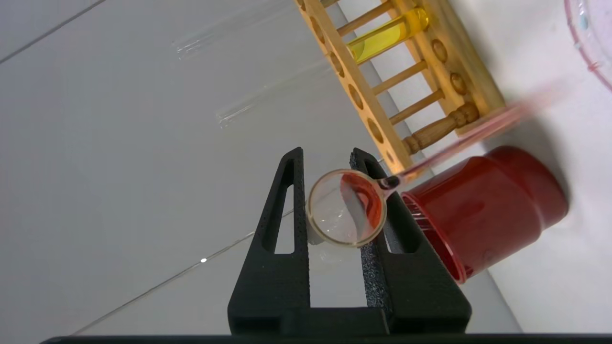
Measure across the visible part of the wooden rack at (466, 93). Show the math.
Real size ≈ 9.3 cm
Edges: (344, 87), (460, 22)
Size in the image = sqrt((460 - 344)^2 + (87 - 22)^2) = 133 px
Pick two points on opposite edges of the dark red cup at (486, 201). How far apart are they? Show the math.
Real size ≈ 7.5 cm
Edges: (463, 161), (515, 251)
Size in the image = sqrt((515 - 463)^2 + (251 - 161)^2) = 104 px
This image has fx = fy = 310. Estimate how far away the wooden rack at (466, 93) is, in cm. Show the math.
Distance from the camera = focal length * real size / size in the image = 310 * 9.3 / 133 = 21.7 cm
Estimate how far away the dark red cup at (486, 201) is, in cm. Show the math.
Distance from the camera = focal length * real size / size in the image = 310 * 7.5 / 104 = 22.4 cm
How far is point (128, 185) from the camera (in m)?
0.455
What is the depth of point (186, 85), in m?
0.445
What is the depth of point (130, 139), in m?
0.451
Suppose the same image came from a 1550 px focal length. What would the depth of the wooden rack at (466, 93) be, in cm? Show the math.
Distance from the camera = focal length * real size / size in the image = 1550 * 9.3 / 133 = 108.4 cm
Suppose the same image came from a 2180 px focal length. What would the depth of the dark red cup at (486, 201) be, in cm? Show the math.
Distance from the camera = focal length * real size / size in the image = 2180 * 7.5 / 104 = 157.2 cm
